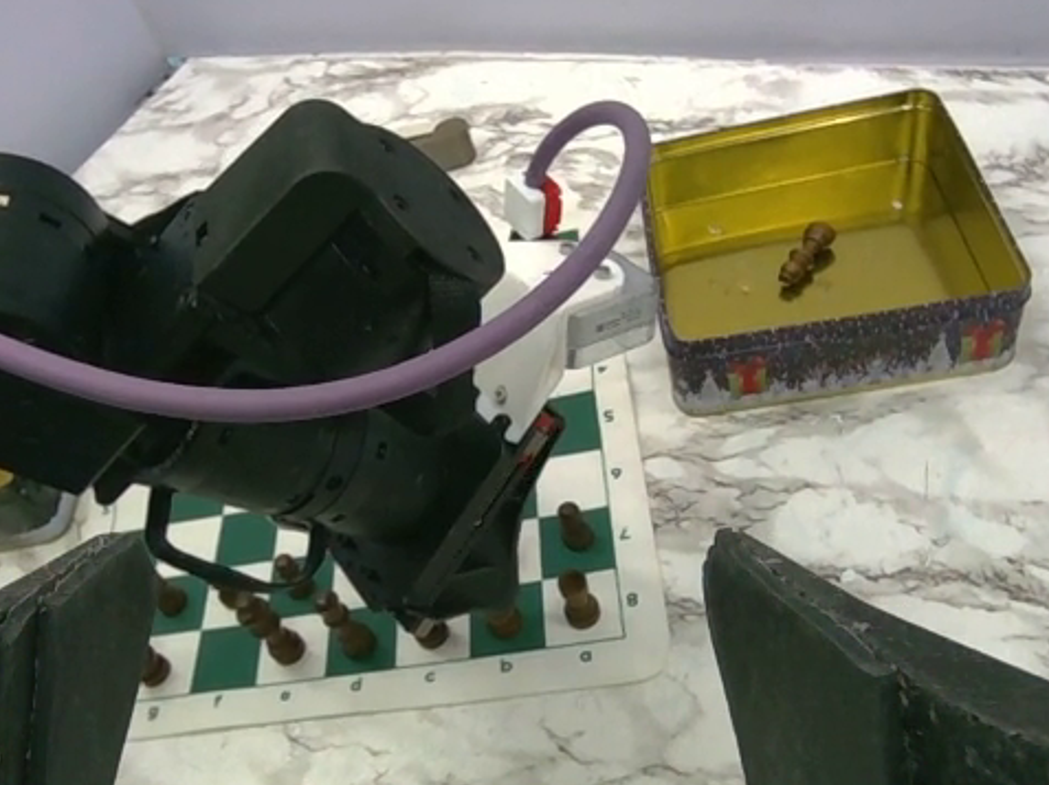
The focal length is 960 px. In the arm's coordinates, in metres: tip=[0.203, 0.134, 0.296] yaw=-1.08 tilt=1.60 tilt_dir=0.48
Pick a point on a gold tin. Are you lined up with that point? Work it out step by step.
Gold tin: pixel (902, 315)
Going straight down, the gripper lands: below the image
Error right in the image ≈ 0.160 m
Error up in the image ≈ 0.252 m
Image right, in the arm's axes = (cos(yaw), sin(yaw)) = (cos(-1.08), sin(-1.08)) = (0.471, -0.882)
Image up, in the arm's axes = (-sin(yaw), cos(yaw)) = (0.882, 0.471)
Move = error right * image right + error up * image up = 0.160 * (0.471, -0.882) + 0.252 * (0.882, 0.471) = (0.298, -0.022) m
Target = tip + move = (0.203, 0.134) + (0.298, -0.022) = (0.501, 0.112) m
Length of the move = sqrt(0.298^2 + (-0.022)^2) = 0.299 m
Lined up (within 0.02 m)? 0.299 >= 0.02, so no
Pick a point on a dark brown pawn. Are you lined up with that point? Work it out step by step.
Dark brown pawn: pixel (579, 603)
Going straight down, the gripper lands: below the image
Error right in the image ≈ -0.011 m
Error up in the image ≈ 0.147 m
Image right, in the arm's axes = (cos(yaw), sin(yaw)) = (cos(-1.08), sin(-1.08)) = (0.471, -0.882)
Image up, in the arm's axes = (-sin(yaw), cos(yaw)) = (0.882, 0.471)
Move = error right * image right + error up * image up = -0.011 * (0.471, -0.882) + 0.147 * (0.882, 0.471) = (0.124, 0.079) m
Target = tip + move = (0.203, 0.134) + (0.124, 0.079) = (0.327, 0.213) m
Length of the move = sqrt(0.124^2 + 0.079^2) = 0.147 m
Lined up (within 0.02 m)? 0.147 >= 0.02, so no
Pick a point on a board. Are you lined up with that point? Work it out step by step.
Board: pixel (229, 689)
Going straight down, the gripper lands: below the image
Error right in the image ≈ -0.194 m
Error up in the image ≈ 0.139 m
Image right, in the arm's axes = (cos(yaw), sin(yaw)) = (cos(-1.08), sin(-1.08)) = (0.471, -0.882)
Image up, in the arm's axes = (-sin(yaw), cos(yaw)) = (0.882, 0.471)
Move = error right * image right + error up * image up = -0.194 * (0.471, -0.882) + 0.139 * (0.882, 0.471) = (0.031, 0.237) m
Target = tip + move = (0.203, 0.134) + (0.031, 0.237) = (0.234, 0.371) m
Length of the move = sqrt(0.031^2 + 0.237^2) = 0.239 m
Lined up (within 0.02 m)? 0.239 >= 0.02, so no
